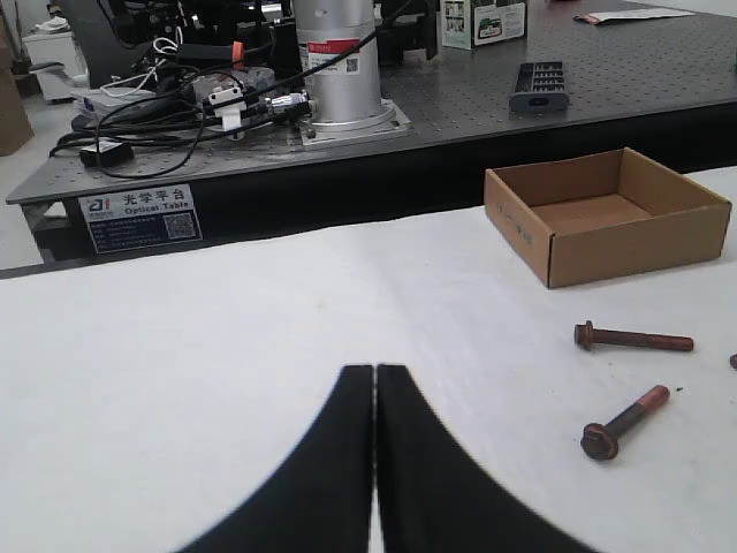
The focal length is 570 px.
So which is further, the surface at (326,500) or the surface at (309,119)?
surface at (309,119)
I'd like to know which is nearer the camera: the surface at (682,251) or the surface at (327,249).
surface at (682,251)
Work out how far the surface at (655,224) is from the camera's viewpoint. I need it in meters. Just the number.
0.442
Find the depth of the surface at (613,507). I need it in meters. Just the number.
0.283
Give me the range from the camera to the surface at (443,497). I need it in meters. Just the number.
0.071
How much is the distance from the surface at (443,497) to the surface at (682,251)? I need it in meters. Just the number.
0.457
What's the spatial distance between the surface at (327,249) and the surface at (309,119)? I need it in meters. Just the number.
0.219
